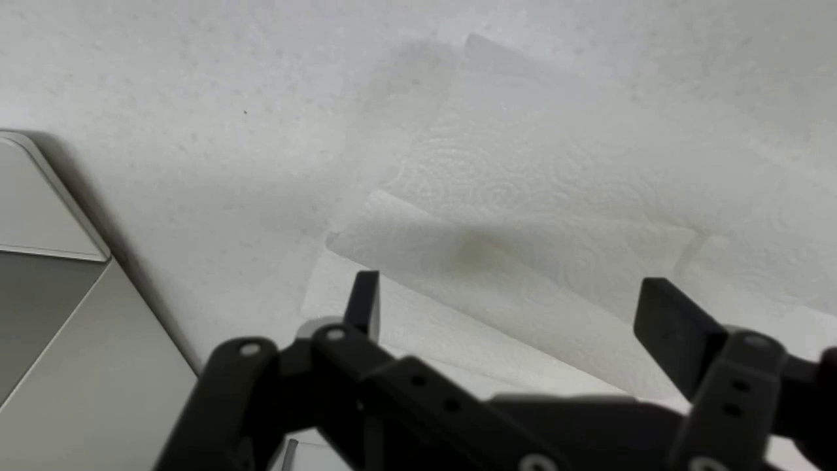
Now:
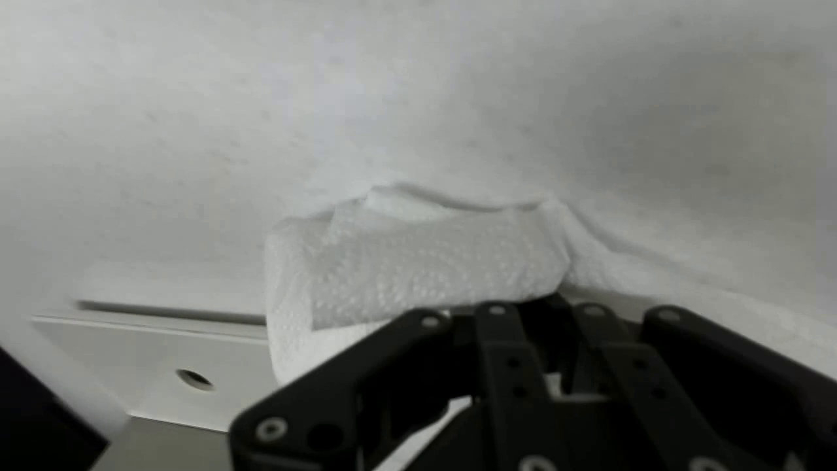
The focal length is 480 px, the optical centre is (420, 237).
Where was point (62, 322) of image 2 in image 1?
out of view
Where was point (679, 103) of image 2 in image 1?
out of view
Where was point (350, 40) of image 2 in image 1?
out of view
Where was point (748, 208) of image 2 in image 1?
[296, 35]
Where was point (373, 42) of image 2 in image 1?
out of view
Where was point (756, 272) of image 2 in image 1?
[319, 86]
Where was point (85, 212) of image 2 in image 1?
out of view
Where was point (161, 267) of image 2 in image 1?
out of view
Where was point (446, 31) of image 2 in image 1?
out of view
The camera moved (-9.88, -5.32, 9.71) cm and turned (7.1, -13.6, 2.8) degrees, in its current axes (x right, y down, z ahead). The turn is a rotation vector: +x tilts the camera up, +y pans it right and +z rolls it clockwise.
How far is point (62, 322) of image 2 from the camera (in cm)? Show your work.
In image 1: out of view, so can't triangulate
Depth by eye ~ 26.4 cm
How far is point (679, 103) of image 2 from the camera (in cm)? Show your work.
In image 1: out of view, so can't triangulate
Depth by eye ~ 12.3 cm
